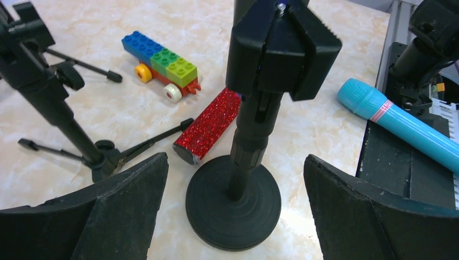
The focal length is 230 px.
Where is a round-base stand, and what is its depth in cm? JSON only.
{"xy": [233, 224], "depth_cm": 24.8}
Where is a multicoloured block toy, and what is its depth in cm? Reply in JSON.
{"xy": [163, 66], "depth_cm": 32.9}
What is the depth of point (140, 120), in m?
0.330
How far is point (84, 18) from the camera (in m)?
0.456
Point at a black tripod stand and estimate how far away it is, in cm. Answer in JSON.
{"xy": [26, 38], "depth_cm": 13.5}
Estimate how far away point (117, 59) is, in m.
0.397
